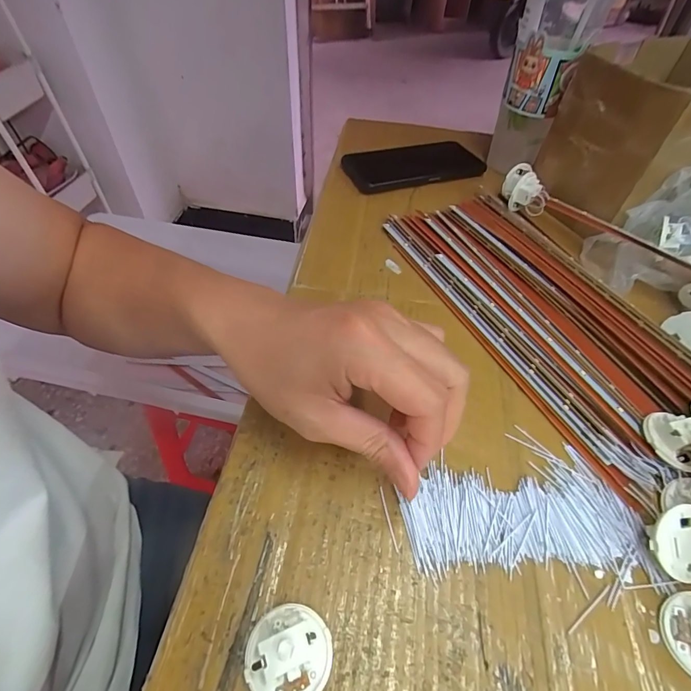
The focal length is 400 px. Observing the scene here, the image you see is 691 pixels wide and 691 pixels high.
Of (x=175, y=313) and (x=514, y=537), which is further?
(x=175, y=313)

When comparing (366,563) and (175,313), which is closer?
(366,563)

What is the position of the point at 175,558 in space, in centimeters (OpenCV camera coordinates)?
(-15.1, 18.9, 35.5)

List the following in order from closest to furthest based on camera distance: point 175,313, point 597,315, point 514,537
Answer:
point 514,537 < point 175,313 < point 597,315

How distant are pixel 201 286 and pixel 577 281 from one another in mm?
305

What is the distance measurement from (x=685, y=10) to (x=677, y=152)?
1352 millimetres

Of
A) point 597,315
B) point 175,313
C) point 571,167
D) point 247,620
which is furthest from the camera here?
point 571,167

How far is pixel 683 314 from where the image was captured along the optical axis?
32.2 cm

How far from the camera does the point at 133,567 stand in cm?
34.6

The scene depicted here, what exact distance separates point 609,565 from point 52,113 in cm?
138.1

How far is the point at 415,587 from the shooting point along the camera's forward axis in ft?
0.68

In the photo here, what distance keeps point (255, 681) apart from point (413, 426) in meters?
0.13

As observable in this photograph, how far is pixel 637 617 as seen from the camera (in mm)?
205

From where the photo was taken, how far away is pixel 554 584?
0.21 m

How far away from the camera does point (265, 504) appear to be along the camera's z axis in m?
0.23

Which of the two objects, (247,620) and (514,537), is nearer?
(247,620)

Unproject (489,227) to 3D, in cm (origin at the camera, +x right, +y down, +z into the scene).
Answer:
(14.1, -11.6, 39.5)

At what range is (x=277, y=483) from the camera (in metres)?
0.24

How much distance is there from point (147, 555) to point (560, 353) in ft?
1.27

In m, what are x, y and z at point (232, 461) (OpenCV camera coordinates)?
(-0.069, 0.071, 0.244)

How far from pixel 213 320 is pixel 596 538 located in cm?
24.7

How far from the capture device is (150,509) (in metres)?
0.39

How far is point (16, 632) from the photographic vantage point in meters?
0.21
